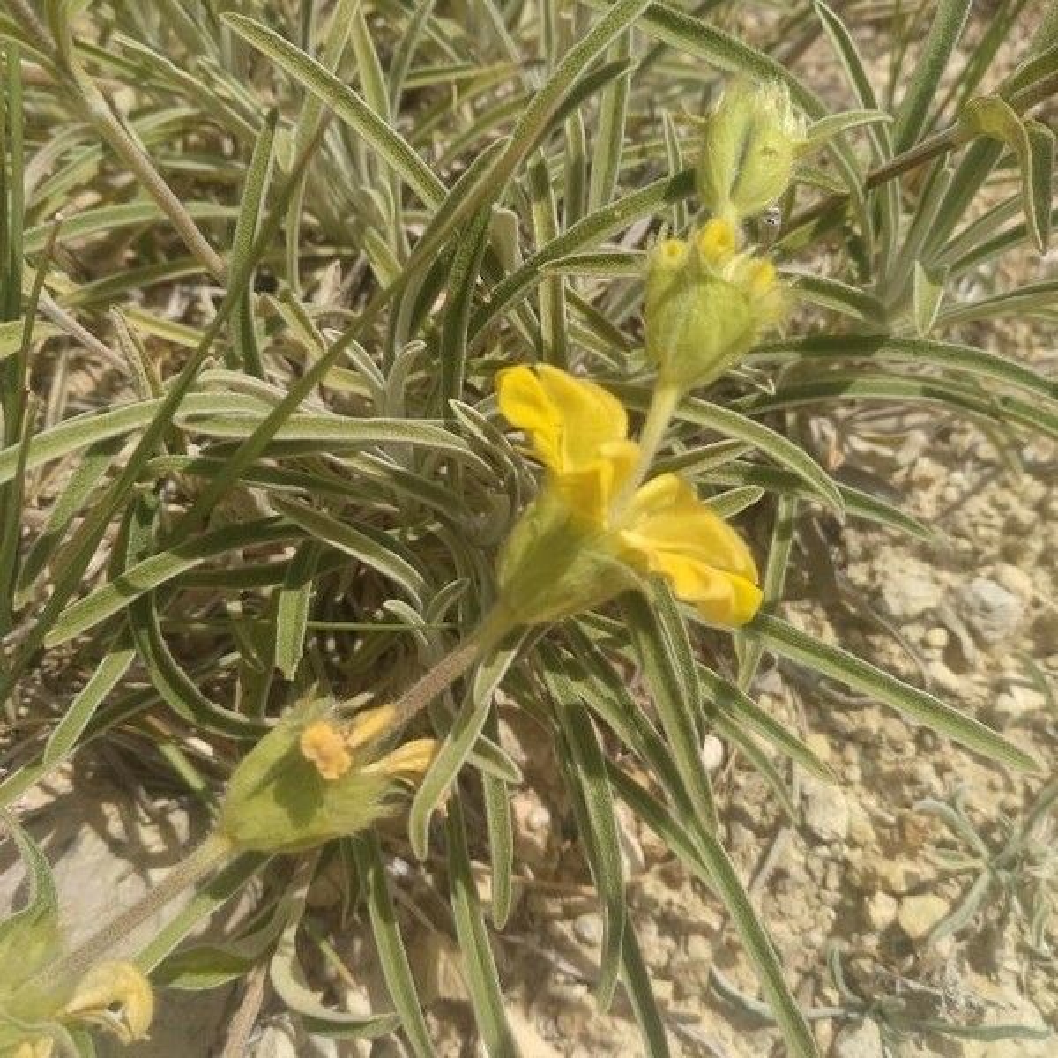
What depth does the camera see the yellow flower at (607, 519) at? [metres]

It's 0.221 m away.

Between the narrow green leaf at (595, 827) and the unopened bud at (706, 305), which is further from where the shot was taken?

Looks like the narrow green leaf.

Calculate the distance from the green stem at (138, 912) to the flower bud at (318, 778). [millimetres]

Best guess: 28 mm.

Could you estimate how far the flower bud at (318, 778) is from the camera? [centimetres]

22.7 cm or so.

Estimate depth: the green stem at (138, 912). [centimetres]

Around 21.7 cm.

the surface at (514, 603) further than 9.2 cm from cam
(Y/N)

Y

